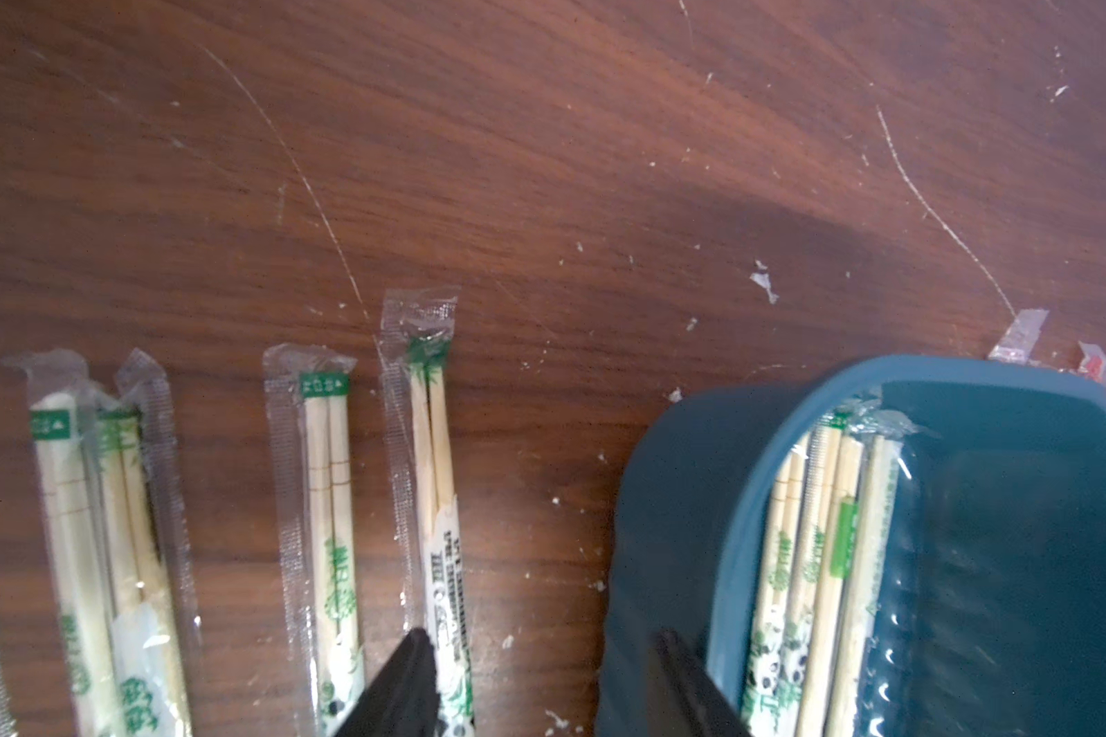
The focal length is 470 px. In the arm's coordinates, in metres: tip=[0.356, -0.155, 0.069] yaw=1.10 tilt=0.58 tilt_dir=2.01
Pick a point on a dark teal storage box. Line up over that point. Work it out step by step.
Dark teal storage box: at (1014, 576)
Where the gripper would land: (476, 548)
Offset right in the picture ~ 0.183 m
Offset up in the picture ~ -0.019 m
Picture right, in the arm's axes = (cos(yaw), sin(yaw)) = (cos(1.10), sin(1.10)) = (0.454, 0.891)
Picture up, in the arm's axes = (-sin(yaw), cos(yaw)) = (-0.891, 0.454)
Move = offset right * picture right + offset up * picture up = 0.183 * (0.454, 0.891) + (-0.019) * (-0.891, 0.454) = (0.100, 0.154) m
New position = tip + move = (0.356, -0.155) + (0.100, 0.154) = (0.456, -0.001) m
Distance to move = sqrt(0.100**2 + 0.154**2) = 0.184 m
Lined up to begin with (within 0.02 m)? 0.184 >= 0.02, so no
